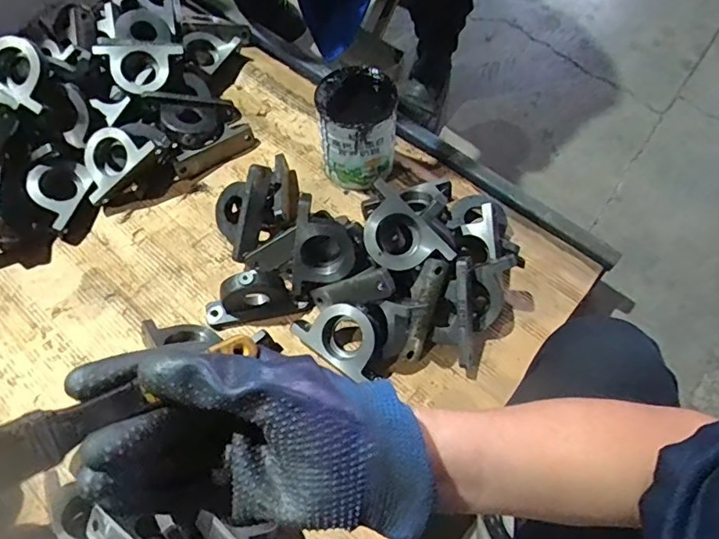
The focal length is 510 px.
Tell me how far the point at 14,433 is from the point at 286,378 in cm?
11.1

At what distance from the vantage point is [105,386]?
227 millimetres

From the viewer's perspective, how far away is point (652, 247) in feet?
3.347

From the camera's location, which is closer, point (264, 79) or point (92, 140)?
point (92, 140)

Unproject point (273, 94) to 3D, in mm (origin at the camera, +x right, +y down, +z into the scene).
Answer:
(-167, -342, 999)

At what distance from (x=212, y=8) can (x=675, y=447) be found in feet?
3.956

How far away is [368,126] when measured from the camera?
0.759 metres

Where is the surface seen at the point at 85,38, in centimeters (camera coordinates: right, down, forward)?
(-48.0, -40.4, 89.5)

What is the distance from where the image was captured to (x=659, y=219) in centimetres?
107.6

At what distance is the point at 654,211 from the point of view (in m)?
1.090

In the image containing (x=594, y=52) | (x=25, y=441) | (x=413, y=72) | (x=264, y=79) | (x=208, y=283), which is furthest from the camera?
(x=594, y=52)

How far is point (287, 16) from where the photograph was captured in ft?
3.934

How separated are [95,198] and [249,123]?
303 mm

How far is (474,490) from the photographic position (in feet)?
0.892

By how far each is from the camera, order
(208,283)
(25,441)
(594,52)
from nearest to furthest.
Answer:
(25,441) → (208,283) → (594,52)

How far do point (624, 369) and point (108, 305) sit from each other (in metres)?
0.714

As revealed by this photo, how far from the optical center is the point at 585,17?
130.8 centimetres

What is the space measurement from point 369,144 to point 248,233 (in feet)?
0.761

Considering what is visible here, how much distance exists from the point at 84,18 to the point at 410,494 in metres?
1.009

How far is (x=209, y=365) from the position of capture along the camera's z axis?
0.233 metres

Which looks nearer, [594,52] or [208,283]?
[208,283]

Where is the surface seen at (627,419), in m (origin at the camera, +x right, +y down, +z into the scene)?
(0.164, 0.092, 0.311)

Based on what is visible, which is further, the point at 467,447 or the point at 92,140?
the point at 92,140
